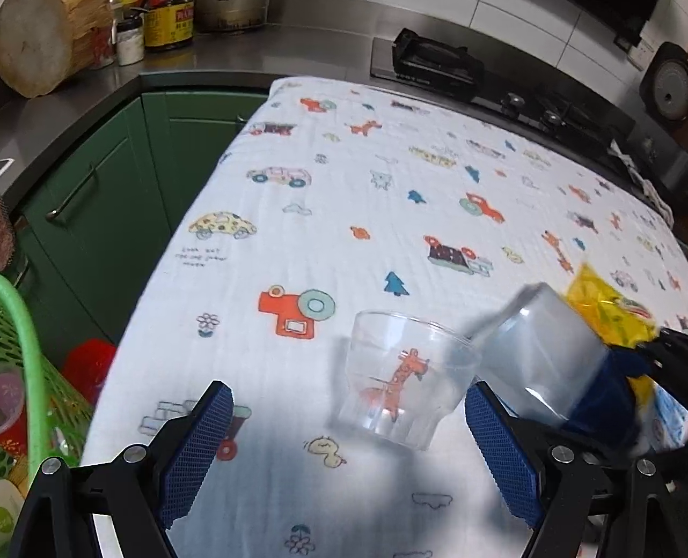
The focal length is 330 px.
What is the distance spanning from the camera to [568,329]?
0.139 m

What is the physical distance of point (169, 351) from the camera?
0.161 metres

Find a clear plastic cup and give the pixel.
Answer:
(400, 385)

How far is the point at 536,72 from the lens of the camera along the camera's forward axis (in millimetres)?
790

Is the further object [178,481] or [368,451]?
[368,451]

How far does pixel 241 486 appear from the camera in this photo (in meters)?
0.127

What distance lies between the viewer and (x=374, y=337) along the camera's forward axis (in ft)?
0.444

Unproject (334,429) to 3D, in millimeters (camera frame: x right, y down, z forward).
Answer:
(-5, 74, 153)

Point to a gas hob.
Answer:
[454, 62]

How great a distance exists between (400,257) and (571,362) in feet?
0.441

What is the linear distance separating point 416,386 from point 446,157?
0.284 m

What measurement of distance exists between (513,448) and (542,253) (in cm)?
24.7

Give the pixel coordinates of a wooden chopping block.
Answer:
[45,30]

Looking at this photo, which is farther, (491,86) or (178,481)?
(491,86)

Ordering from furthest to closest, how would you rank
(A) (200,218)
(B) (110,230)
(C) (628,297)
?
(B) (110,230) → (C) (628,297) → (A) (200,218)

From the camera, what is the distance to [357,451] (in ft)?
0.483

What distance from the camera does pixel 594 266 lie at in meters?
0.275

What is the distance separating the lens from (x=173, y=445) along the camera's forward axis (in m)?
0.072

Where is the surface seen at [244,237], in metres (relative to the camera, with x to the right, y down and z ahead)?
(-0.068, -0.029, 0.217)

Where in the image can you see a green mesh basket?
(30, 343)

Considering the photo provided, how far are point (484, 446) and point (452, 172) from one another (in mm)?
286
